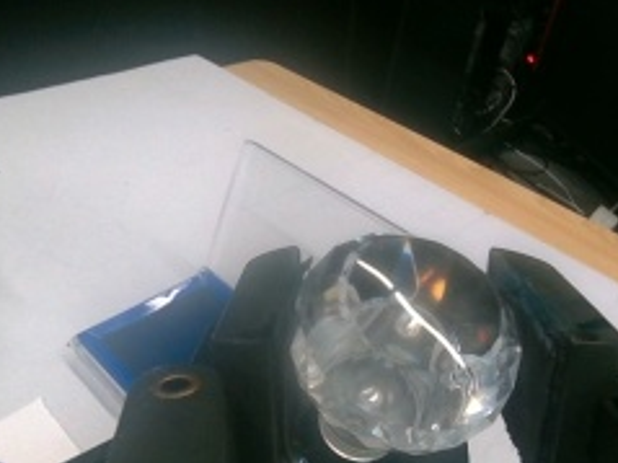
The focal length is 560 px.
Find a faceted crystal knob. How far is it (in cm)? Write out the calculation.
Location: (404, 340)
Endpoints: (293, 358), (513, 329)
Apparent size = √((513 - 293)² + (358 - 329)²) = 222 px
Real size ≈ 3.4 cm
Depth = focal length × real size / apparent size = 560 × 3.4 / 222 = 8.6 cm
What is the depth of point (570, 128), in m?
1.89
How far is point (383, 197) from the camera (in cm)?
45.7
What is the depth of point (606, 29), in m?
1.69
